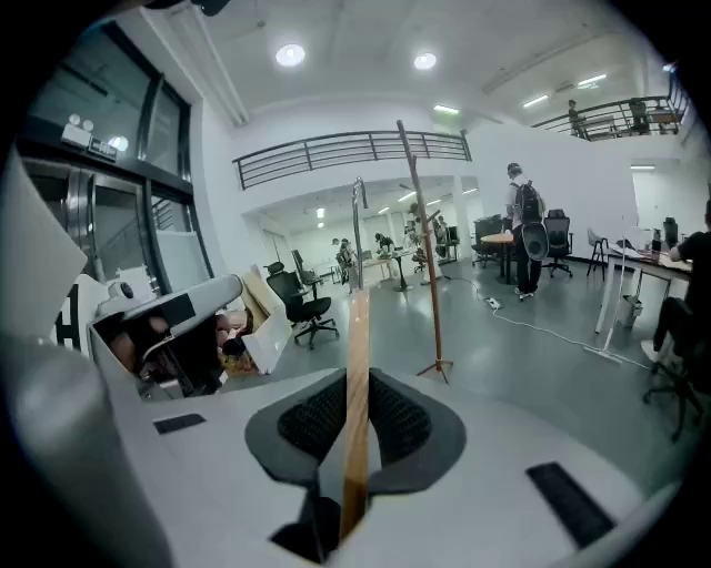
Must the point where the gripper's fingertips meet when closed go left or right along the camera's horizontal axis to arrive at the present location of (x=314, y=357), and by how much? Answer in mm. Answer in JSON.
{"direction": "left", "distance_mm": 586}

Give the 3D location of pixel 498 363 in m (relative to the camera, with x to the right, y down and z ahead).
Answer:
(1.314, 0.731, 1.225)

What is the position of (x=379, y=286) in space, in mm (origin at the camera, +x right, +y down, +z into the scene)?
(556, 20, 4522)

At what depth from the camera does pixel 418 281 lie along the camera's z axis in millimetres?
4187

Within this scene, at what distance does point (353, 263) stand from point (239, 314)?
368.3 cm

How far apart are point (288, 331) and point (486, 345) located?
302.4 centimetres

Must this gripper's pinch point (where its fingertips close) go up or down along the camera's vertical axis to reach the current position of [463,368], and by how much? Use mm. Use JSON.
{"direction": "down", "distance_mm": 731}

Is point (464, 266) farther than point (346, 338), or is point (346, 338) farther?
point (464, 266)

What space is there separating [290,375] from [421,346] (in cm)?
162.8

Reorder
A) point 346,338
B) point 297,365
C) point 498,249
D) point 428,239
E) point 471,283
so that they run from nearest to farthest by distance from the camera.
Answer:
1. point 428,239
2. point 297,365
3. point 346,338
4. point 471,283
5. point 498,249

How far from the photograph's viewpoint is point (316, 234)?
790.4 centimetres

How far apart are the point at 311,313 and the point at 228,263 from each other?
5.698 feet

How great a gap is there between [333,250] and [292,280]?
18.792 feet

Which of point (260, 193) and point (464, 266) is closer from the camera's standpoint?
point (260, 193)

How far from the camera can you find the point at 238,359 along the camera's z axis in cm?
191.4

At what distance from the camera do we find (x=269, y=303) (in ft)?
11.059

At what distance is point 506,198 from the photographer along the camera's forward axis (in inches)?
141.70

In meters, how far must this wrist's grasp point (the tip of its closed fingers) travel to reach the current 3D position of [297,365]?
2.308

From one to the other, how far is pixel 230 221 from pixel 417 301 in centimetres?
397.3

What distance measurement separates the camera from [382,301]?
3498mm

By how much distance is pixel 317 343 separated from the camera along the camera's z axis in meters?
2.464

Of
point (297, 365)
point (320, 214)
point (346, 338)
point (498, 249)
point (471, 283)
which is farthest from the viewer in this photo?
point (320, 214)

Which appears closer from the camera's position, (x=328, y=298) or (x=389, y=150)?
(x=328, y=298)

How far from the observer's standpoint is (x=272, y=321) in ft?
7.999

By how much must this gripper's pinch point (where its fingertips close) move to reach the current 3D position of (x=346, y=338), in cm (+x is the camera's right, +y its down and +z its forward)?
(-18.5, 73.3, 230.5)

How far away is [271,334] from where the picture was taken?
227.2 centimetres

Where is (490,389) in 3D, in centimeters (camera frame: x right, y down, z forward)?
(107.4, 85.1, 102.4)
